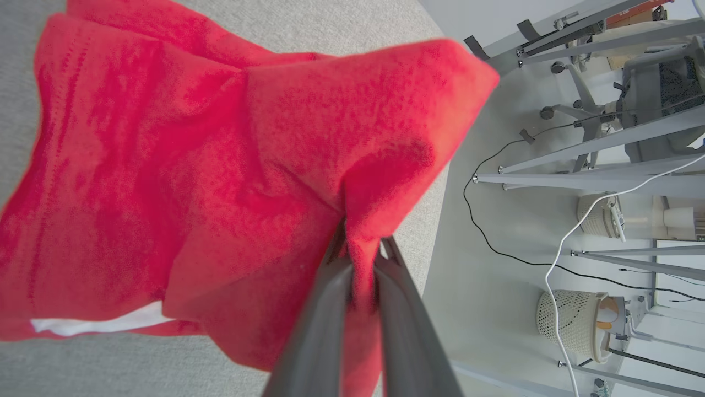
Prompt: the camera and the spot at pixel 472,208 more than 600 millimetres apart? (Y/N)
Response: Y

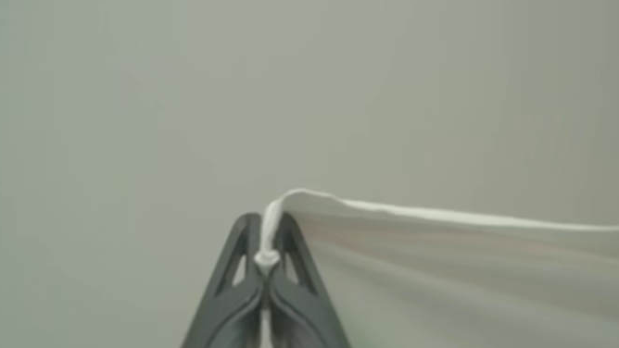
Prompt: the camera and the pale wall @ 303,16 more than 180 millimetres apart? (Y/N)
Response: Y

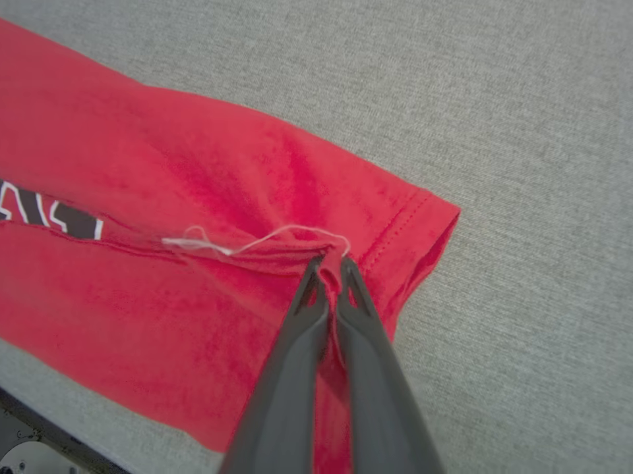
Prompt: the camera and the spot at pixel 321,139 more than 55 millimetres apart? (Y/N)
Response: Y

